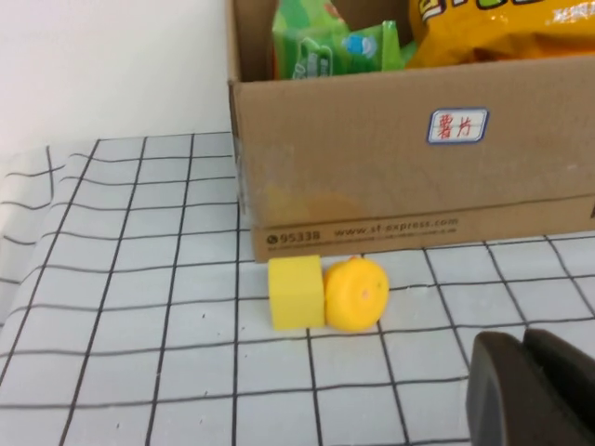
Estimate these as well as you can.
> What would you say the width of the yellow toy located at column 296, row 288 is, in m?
0.035 metres.
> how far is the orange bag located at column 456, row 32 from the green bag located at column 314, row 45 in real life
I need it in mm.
96 millimetres.
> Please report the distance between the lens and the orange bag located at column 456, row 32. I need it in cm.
38.1 centimetres.
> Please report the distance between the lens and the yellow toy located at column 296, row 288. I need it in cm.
36.3 centimetres.
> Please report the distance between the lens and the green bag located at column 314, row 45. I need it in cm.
37.8 centimetres.
